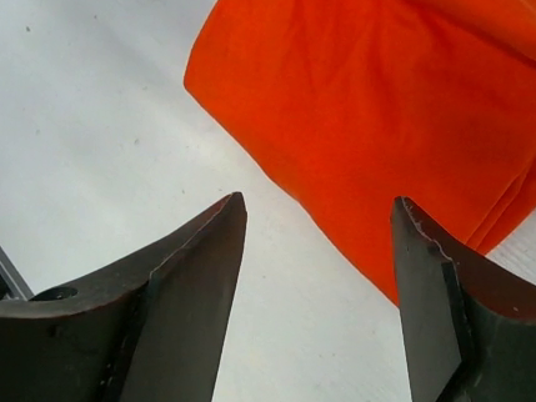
What is the projected distance from the fingertips to the orange cloth at pixel x=380, y=61 along the approach direction? Use centimeters. Digits only.
Answer: 13.1
The orange cloth at pixel x=380, y=61 — left of the gripper or not? (yes/no)
Answer: No
